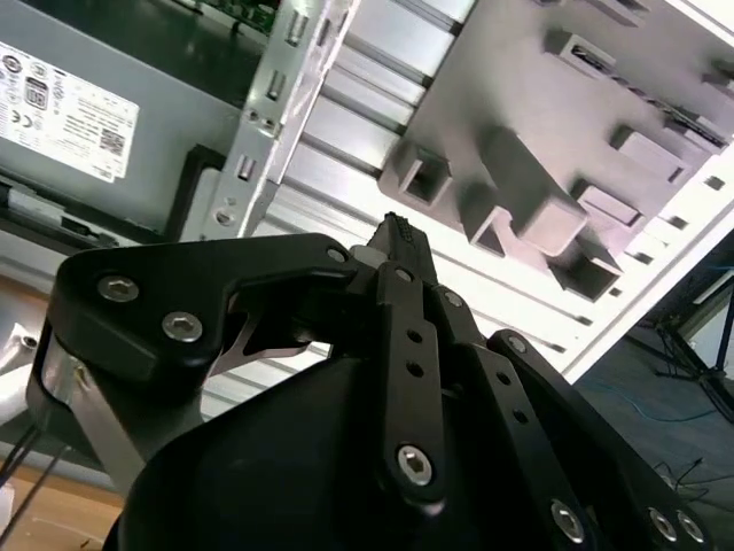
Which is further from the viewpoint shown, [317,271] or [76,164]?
[76,164]

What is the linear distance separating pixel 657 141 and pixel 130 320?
38.9 centimetres

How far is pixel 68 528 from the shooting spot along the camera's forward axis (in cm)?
88.4

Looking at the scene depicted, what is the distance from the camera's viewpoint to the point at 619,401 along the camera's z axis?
65.38 inches

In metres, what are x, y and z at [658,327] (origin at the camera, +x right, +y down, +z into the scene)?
(0.857, 0.163, 1.314)

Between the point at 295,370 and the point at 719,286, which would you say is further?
the point at 719,286

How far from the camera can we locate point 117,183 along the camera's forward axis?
8.54 inches

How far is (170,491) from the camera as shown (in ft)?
0.181

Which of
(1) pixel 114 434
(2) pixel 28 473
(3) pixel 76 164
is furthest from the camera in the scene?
(2) pixel 28 473

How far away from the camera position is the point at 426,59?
325mm

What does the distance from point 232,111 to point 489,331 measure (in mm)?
338

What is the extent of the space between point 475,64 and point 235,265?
0.940 feet

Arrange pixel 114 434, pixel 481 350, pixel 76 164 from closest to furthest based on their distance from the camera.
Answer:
pixel 114 434 → pixel 481 350 → pixel 76 164

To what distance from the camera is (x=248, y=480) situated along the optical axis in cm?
6.0

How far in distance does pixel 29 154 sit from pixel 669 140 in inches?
16.22

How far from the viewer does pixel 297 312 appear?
11.3 centimetres

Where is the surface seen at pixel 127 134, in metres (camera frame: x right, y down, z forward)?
(-0.108, -0.062, 0.205)

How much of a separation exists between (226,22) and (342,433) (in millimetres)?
325

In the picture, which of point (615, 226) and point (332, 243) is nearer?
point (332, 243)

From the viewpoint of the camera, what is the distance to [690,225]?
38.4cm

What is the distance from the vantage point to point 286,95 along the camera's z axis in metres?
0.179

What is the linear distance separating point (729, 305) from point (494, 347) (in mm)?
1381

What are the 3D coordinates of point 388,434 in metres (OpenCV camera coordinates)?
(0.003, 0.024, 0.068)
